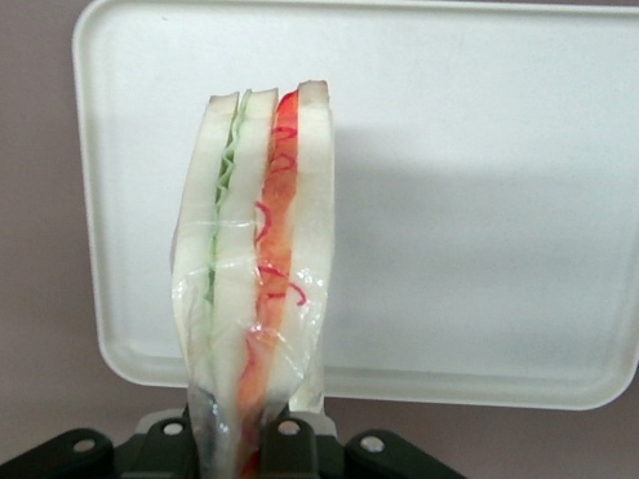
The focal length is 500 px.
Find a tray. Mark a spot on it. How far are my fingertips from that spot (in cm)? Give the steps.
Where the fingertips would meet: at (246, 389), depth ≈ 16.3 cm
Tray: at (514, 137), depth ≈ 31.3 cm
Forward = object depth - fingertip depth = 31.3 - 16.3 = 15.0 cm
Right of the fingertips ≈ 15.7 cm
Down from the fingertips ≈ -11.0 cm
Total distance = √(forward² + right² + down²) = √(15.0² + 15.7² + (-11.0)²) = 24.3 cm
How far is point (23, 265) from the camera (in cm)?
35.9
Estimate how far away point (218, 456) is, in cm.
12.4
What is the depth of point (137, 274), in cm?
35.5
